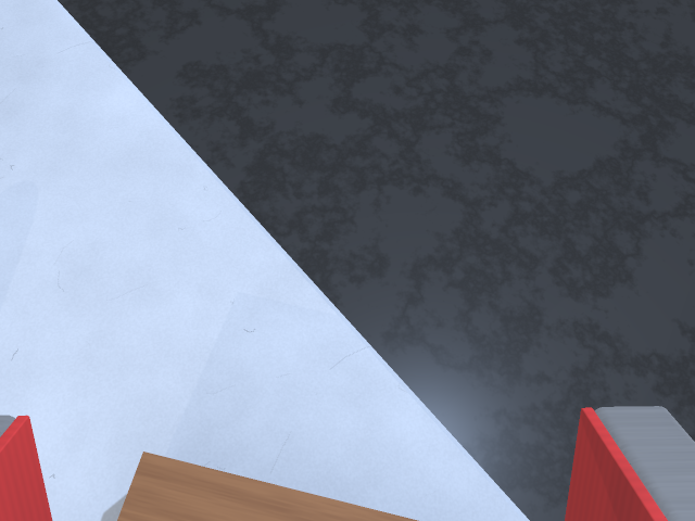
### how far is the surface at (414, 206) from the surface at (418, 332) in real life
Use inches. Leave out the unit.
10.8

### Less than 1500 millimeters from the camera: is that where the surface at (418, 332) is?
yes

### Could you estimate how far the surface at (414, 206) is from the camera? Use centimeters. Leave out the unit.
126.1

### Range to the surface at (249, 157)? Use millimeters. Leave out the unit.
1291

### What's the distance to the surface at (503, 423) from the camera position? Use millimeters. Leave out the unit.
1061

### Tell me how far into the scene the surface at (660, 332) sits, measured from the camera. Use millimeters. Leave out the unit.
1164

